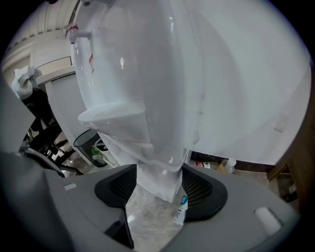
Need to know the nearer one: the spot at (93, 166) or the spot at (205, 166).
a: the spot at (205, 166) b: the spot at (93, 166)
a
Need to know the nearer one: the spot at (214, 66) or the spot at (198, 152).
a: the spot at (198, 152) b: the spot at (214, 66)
b
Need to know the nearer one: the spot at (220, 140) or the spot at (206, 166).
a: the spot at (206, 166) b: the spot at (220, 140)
b
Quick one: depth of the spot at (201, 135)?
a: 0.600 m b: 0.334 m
b
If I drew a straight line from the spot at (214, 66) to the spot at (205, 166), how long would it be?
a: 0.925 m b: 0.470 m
b
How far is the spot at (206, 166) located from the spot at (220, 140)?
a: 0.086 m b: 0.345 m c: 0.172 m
c
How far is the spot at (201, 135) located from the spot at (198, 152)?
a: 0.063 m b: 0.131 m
b
